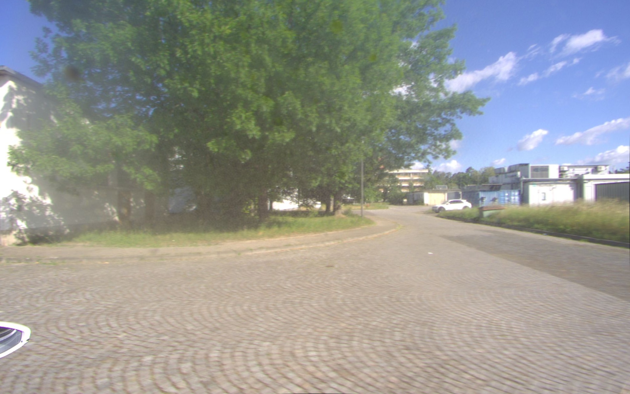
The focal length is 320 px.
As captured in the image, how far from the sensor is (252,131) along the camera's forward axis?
9.12 m

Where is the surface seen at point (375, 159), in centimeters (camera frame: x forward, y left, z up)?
(2335, -437, 303)

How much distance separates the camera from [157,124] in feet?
30.8

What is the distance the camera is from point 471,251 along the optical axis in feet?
31.7

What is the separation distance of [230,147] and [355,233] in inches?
296

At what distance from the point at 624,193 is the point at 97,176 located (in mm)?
28744

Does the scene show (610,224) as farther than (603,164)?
No

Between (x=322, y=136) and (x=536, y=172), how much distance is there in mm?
38908

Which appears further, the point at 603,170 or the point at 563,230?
the point at 603,170

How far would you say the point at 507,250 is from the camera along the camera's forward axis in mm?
9976

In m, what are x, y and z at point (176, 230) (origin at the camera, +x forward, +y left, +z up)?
(13.39, 5.78, -1.09)

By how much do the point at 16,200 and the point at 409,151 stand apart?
24.2 metres

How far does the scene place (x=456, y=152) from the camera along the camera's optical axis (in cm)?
2415

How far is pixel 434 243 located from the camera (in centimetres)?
1191

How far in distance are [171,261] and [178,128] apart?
4.03m

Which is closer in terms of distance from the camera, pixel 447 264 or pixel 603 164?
pixel 447 264

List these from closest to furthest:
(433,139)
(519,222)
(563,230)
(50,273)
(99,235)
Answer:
(50,273), (99,235), (563,230), (519,222), (433,139)

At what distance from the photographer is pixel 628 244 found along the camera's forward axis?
37.1 feet

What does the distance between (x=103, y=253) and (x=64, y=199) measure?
17.9 feet

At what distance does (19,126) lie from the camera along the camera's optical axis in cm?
1097

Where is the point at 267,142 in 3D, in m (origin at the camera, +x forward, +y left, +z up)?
(9.90, 1.47, 1.78)

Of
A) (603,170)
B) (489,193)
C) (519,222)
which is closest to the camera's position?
(519,222)

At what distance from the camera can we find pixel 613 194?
21621 millimetres
